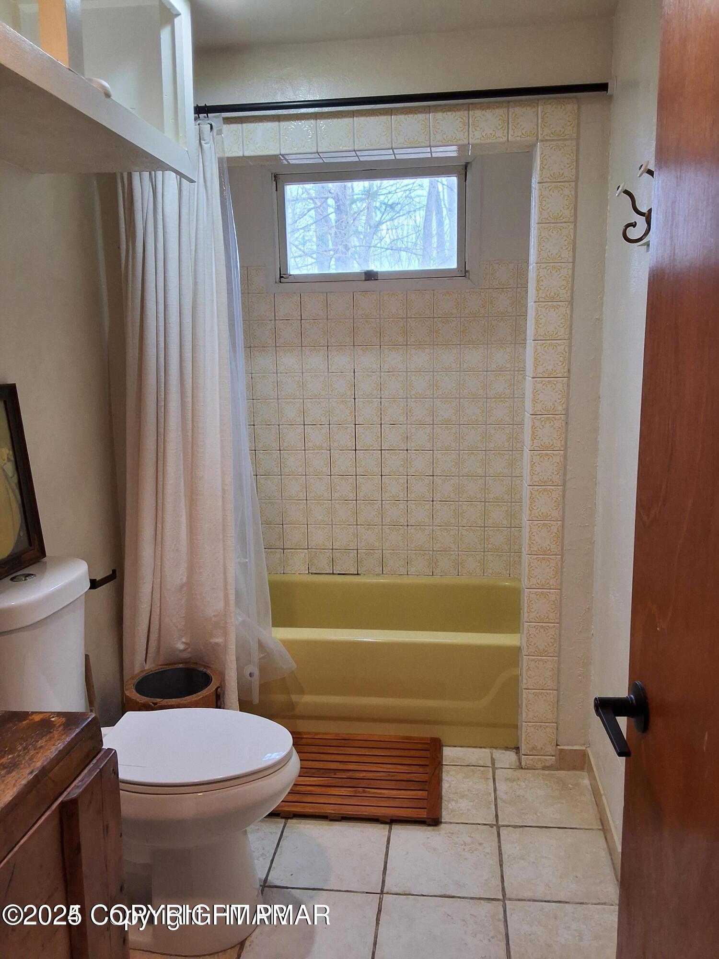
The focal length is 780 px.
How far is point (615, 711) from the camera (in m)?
0.882
